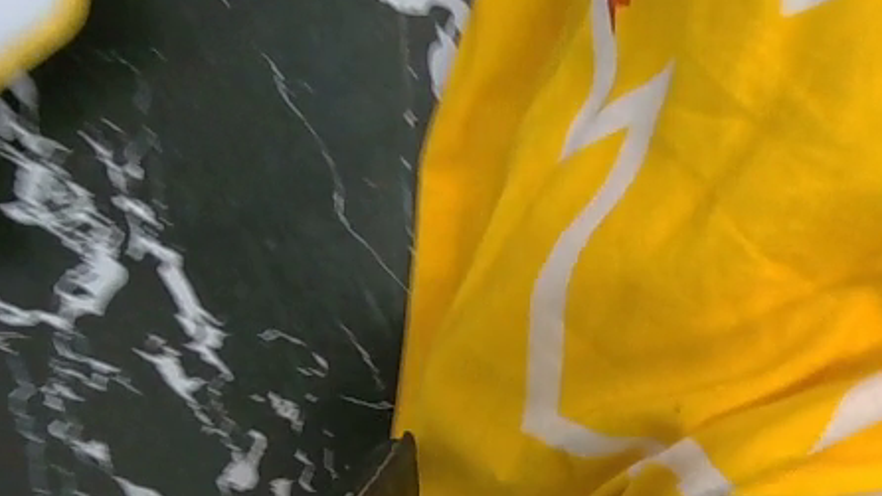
The distance separating the yellow cloth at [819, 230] from the fingertips is 70 mm.
